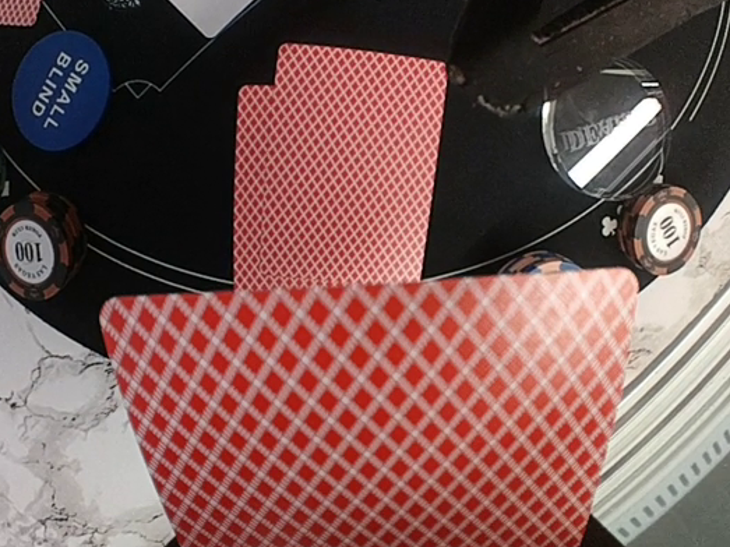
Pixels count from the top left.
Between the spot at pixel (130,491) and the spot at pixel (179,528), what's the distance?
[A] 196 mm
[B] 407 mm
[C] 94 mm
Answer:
A
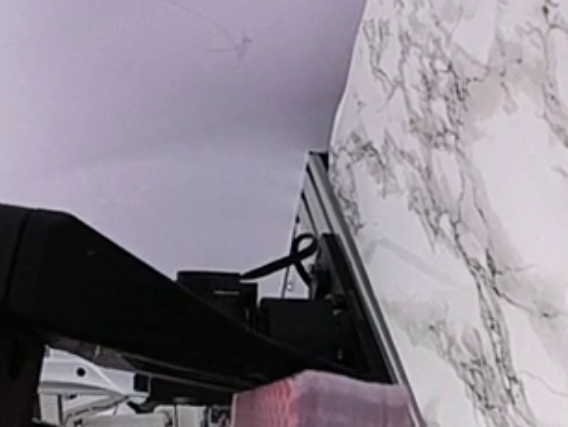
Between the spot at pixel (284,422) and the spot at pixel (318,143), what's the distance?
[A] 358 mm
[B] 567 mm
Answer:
B
